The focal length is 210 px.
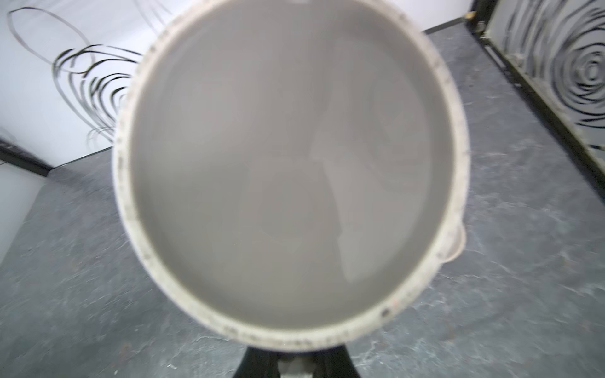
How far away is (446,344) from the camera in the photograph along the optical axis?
214 mm

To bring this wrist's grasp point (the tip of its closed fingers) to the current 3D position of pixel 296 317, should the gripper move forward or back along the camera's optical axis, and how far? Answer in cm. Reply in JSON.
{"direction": "back", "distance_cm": 2.8}

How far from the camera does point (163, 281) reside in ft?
0.20

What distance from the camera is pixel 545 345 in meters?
0.19

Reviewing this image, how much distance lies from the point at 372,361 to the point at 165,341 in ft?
0.94

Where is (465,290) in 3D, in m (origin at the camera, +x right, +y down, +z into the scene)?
(0.183, 0.104, 0.226)

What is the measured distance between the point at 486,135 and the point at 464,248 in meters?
0.15

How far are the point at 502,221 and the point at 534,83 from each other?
26.3 centimetres

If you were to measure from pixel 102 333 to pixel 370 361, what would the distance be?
41.9cm

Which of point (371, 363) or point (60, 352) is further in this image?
point (60, 352)

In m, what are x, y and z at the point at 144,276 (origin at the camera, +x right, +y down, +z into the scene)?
(-0.264, 0.146, 0.369)

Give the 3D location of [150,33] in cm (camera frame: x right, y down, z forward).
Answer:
(-27.9, -28.0, 40.7)

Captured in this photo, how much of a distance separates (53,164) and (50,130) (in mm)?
170

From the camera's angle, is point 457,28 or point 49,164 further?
point 49,164

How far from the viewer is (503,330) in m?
0.20

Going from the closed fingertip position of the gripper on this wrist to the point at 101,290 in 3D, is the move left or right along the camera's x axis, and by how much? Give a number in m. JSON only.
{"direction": "left", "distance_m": 0.354}

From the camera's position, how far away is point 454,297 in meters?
0.23

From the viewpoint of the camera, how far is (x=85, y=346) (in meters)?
0.35

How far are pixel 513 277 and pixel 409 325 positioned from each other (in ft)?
0.38

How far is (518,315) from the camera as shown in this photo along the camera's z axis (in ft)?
0.68

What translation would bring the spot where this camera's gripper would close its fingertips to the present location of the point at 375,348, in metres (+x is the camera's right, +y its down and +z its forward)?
(0.089, 0.114, 0.136)

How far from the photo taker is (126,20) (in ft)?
1.28

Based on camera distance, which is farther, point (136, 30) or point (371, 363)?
point (136, 30)

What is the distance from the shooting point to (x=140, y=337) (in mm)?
323

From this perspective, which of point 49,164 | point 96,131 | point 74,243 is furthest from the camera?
point 49,164

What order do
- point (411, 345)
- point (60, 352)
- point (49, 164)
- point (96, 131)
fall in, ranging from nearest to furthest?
point (411, 345)
point (60, 352)
point (96, 131)
point (49, 164)

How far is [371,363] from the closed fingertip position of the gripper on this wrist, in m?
0.20
